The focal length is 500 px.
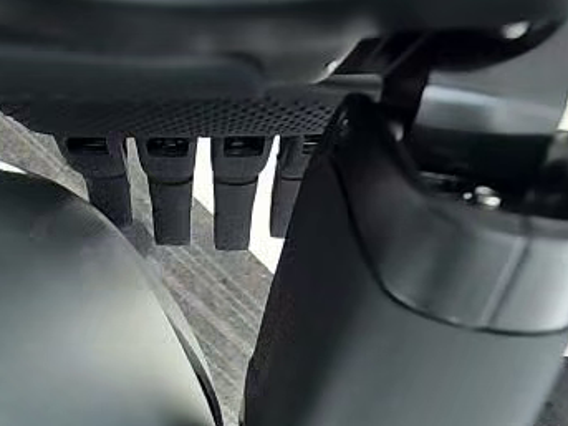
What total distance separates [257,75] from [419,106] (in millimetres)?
20

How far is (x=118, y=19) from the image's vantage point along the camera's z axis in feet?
0.171

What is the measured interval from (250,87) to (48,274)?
0.131ft

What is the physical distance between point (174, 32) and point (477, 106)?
3.4cm

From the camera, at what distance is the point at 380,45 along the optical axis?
6.6cm

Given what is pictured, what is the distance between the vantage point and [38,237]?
72mm

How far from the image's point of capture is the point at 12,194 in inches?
2.90

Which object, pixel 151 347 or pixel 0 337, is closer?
pixel 0 337

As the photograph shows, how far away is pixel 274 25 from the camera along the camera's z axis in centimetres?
5.5

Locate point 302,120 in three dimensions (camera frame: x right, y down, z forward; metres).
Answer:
(0.003, -0.018, 0.097)

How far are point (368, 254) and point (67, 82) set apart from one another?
4.5 cm

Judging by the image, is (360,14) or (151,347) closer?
(360,14)

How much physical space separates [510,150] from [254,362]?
0.048m

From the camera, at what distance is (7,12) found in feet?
0.166

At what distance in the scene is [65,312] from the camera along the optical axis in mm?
69

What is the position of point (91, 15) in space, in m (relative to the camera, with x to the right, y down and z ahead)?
(-0.020, -0.021, 0.052)

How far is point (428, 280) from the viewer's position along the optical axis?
0.176 ft

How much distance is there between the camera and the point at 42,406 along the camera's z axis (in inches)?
2.33

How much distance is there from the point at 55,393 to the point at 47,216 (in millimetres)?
29

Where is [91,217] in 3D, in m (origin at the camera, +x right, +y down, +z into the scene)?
(-0.036, 0.001, 0.090)
